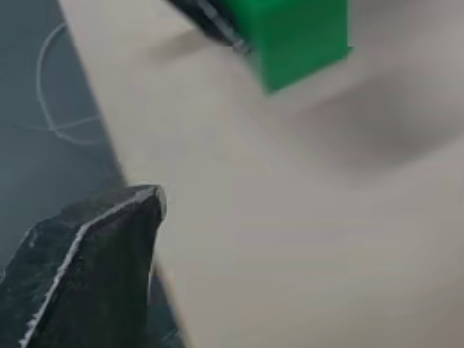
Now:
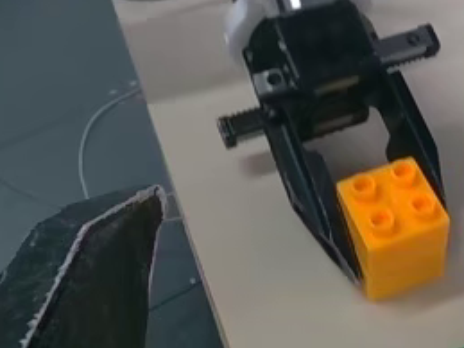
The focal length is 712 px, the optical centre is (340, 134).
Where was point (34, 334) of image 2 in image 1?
on the gripper
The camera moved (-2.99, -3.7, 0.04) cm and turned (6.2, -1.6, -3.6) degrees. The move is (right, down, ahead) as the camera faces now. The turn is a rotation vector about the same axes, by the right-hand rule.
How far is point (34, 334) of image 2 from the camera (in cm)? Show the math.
Same point in image 1: it moves with the camera, so can't triangulate
Depth by eye ≈ 6.3 cm
